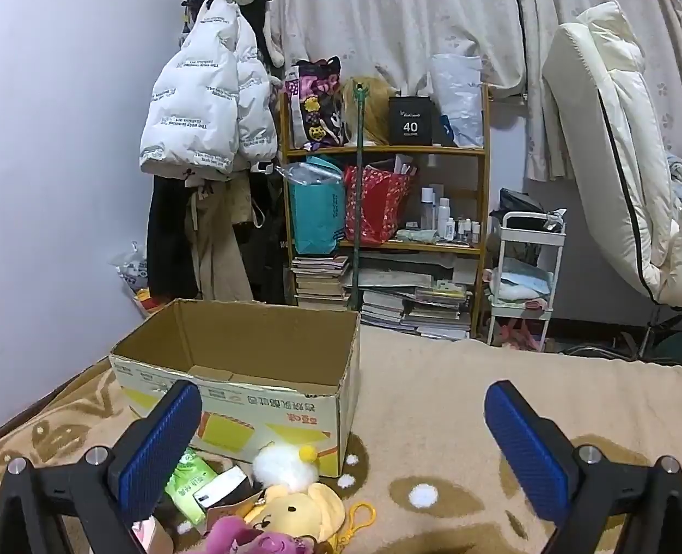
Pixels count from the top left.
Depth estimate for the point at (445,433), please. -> approx. 33.1 centimeters
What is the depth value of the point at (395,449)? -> approx. 31.7 centimeters
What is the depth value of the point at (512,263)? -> approx. 101.4 centimeters
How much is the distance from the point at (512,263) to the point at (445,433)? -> approx. 84.8 centimeters
